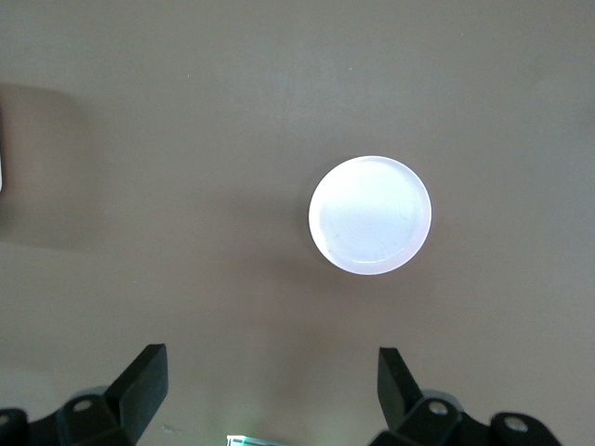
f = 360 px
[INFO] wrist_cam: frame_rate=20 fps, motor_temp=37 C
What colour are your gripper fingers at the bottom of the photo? Your gripper fingers are black.
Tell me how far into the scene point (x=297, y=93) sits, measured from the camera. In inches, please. 21.0 inches.
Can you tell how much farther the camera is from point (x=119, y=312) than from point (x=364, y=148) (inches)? 3.4 inches.
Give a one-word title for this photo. Plate
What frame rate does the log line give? The log line gives a frame rate of 20 fps.
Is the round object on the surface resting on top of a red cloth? No, on a bare, plain surface.
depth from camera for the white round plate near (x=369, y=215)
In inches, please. 22.3 inches.
